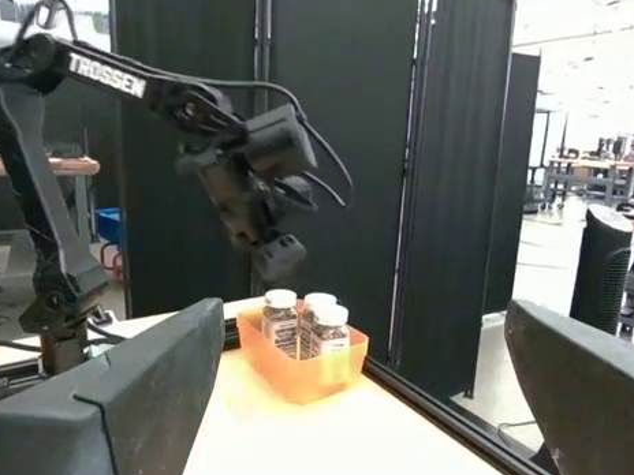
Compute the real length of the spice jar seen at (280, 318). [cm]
I'd put the spice jar seen at (280, 318) at 8.2 centimetres.
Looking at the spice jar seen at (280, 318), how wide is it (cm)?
About 4.9 centimetres, judging by the image.
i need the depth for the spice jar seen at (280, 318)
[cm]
Maybe 60.0 centimetres.
